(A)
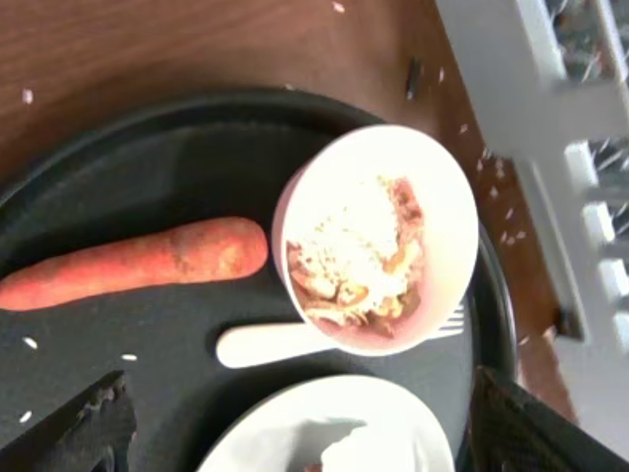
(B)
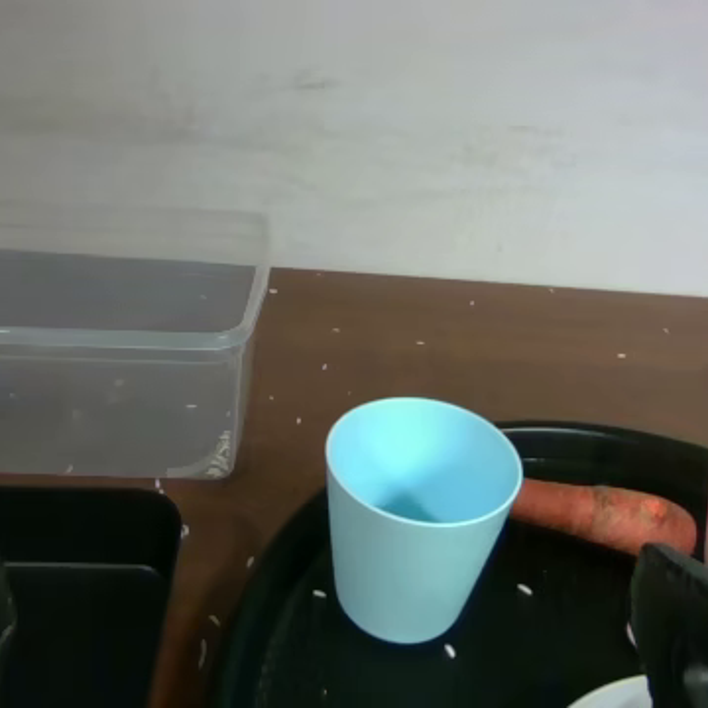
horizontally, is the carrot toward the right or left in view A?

left

